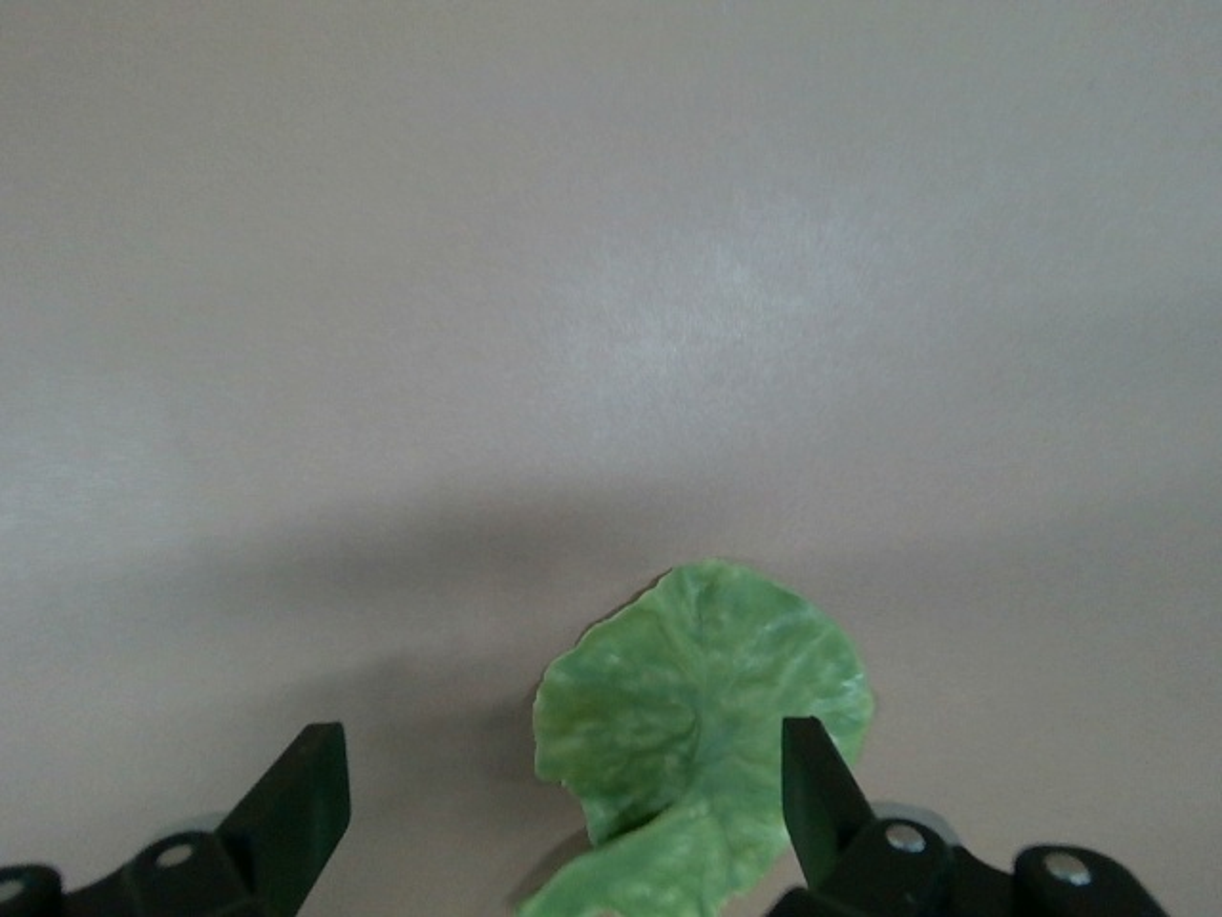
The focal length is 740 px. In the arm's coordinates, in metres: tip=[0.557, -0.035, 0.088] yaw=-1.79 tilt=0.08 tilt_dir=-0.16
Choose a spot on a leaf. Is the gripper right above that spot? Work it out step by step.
Leaf: pixel (697, 738)
Spot straight below the gripper: (582, 625)
Error right in the image ≈ 0.040 m
Error up in the image ≈ -0.040 m
Image right, in the arm's axes = (cos(yaw), sin(yaw)) = (cos(-1.79), sin(-1.79)) = (-0.217, -0.976)
Image up, in the arm's axes = (-sin(yaw), cos(yaw)) = (0.976, -0.217)
Move = error right * image right + error up * image up = 0.040 * (-0.217, -0.976) + (-0.040) * (0.976, -0.217) = (-0.048, -0.030) m
Target = tip + move = (0.557, -0.035) + (-0.048, -0.030) = (0.509, -0.065) m
Length of the move = sqrt((-0.048)^2 + (-0.030)^2) = 0.057 m
Lined up (within 0.02 m)? 0.057 >= 0.02, so no
